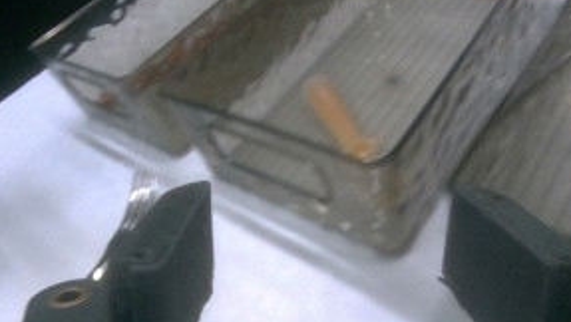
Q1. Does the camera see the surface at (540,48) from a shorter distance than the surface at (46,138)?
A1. Yes

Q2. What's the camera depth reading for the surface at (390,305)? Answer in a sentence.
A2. The camera is 20.8cm from the surface at (390,305).

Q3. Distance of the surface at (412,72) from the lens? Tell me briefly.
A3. 31.9cm or so.

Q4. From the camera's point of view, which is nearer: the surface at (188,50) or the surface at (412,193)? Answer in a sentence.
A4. I'd say the surface at (412,193).

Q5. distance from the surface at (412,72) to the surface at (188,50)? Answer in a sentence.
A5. My estimate is 16.2cm.

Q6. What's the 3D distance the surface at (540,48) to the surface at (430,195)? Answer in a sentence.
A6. They're about 14.9cm apart.

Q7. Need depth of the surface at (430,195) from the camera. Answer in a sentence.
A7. I'd estimate 22.3cm.

